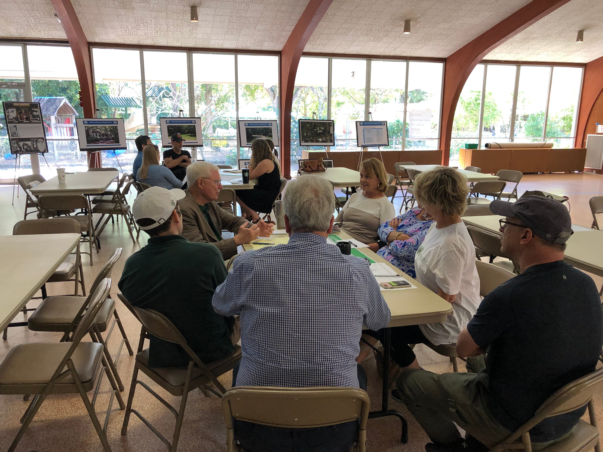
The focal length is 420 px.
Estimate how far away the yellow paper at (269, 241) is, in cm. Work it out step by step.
Edge pixels: (249, 244), (288, 237)
Real size ≈ 25.5 cm
Apparent size = √((288 − 249)² + (244 − 237)²) = 40 px
Depth = focal length × real size / apparent size = 420 × 25.5 / 40 = 267.8 cm
